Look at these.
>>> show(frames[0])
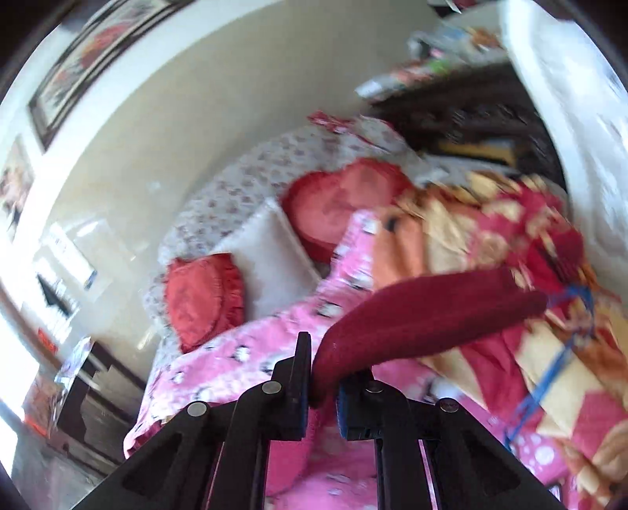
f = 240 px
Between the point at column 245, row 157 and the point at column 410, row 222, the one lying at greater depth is the point at column 245, row 157.
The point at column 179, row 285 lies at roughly 779 millimeters from the camera.
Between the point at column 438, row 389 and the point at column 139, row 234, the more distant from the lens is the point at column 139, row 234.
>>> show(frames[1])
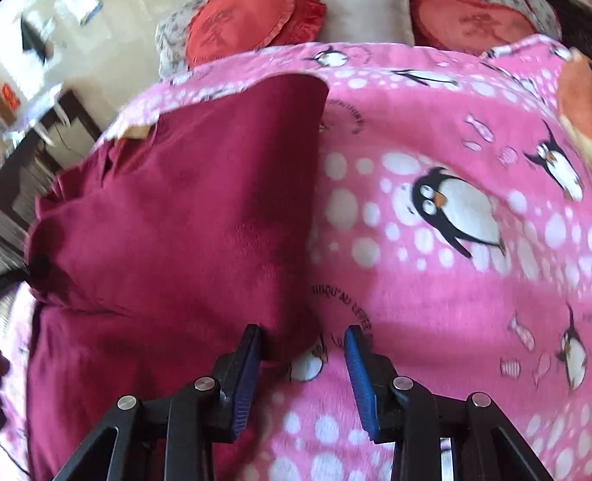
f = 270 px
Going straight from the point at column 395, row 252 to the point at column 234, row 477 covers 153 millimeters.
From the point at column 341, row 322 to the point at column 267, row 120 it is 111 millimeters.
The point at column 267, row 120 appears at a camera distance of 131 millimeters.
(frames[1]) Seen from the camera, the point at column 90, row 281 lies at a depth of 175 millimeters.
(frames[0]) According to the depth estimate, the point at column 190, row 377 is 449 millimeters from the camera.
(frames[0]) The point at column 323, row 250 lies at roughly 809 millimeters from the camera.
